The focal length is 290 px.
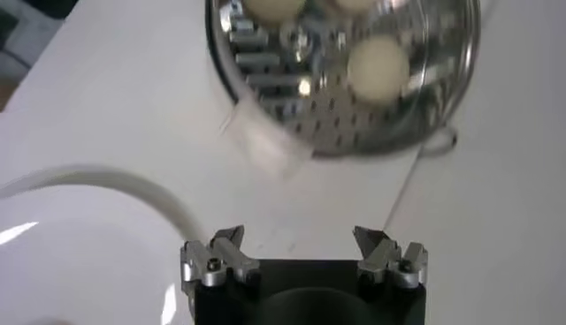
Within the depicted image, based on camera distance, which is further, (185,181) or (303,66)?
(185,181)

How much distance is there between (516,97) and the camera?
637 millimetres

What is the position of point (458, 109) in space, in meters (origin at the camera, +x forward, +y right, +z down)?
(0.588, 0.352, -0.110)

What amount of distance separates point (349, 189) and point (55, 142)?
1.482 feet

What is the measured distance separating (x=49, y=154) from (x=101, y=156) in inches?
2.43

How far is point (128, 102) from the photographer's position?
0.413m

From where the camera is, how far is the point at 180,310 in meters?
0.437

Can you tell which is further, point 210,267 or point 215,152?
point 215,152

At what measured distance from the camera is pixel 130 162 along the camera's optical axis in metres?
0.416

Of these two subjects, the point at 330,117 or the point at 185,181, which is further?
the point at 185,181

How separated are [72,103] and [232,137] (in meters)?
0.221

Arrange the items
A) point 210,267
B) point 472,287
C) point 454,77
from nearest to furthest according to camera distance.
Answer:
1. point 210,267
2. point 454,77
3. point 472,287

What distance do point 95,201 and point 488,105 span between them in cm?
74.7

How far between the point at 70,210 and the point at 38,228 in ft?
0.142

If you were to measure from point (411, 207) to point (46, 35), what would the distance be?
3.368ft

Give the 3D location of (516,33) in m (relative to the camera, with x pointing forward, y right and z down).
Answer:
(0.631, 0.507, -0.287)

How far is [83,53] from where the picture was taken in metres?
0.395

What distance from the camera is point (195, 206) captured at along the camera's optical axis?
17.48 inches

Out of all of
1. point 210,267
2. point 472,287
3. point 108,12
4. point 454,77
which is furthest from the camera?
point 472,287

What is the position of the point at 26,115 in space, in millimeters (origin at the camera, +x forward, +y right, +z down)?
(378, -341, -64)

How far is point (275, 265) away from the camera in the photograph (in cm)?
16.5

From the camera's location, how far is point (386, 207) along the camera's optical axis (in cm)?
54.1

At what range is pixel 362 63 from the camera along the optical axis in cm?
33.2
